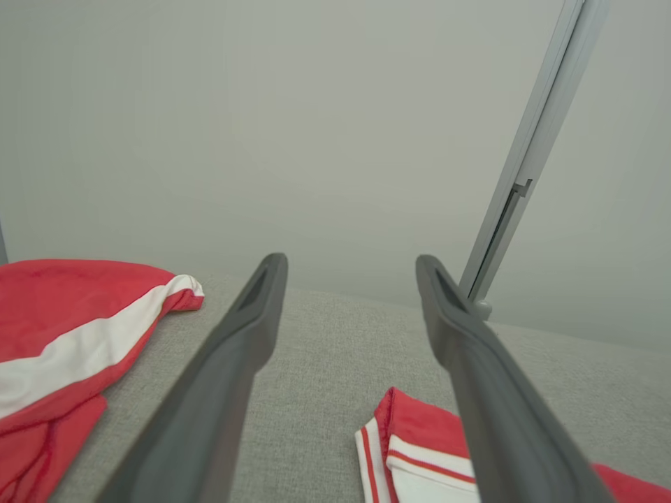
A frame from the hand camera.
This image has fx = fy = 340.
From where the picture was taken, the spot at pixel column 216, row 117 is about 59.7 centimetres away.
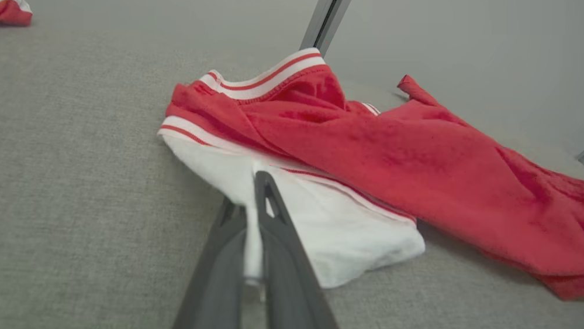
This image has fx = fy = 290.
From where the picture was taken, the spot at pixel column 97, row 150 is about 15.3 centimetres away.
